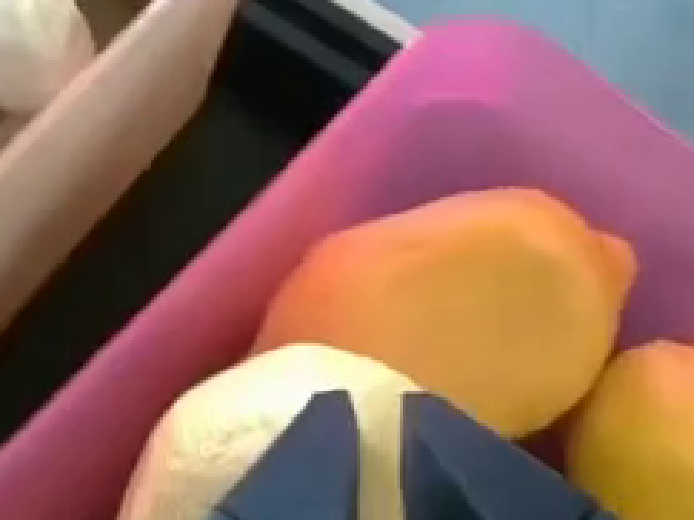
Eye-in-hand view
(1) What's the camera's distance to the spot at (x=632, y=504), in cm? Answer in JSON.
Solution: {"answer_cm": 16.1}
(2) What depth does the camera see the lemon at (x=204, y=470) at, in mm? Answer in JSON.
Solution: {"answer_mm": 108}
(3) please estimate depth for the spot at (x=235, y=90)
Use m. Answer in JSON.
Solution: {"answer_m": 0.237}
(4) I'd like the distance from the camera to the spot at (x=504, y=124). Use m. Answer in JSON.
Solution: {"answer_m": 0.171}
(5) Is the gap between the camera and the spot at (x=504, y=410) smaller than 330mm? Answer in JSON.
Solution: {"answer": true}
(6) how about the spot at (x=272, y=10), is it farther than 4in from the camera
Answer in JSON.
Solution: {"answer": true}
